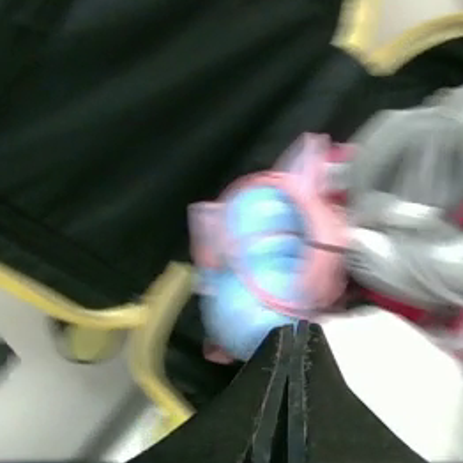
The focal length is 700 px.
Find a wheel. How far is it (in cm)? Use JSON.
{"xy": [83, 343], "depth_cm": 67.6}
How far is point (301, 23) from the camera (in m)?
0.636
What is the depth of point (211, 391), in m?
0.572
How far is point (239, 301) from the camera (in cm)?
50.1
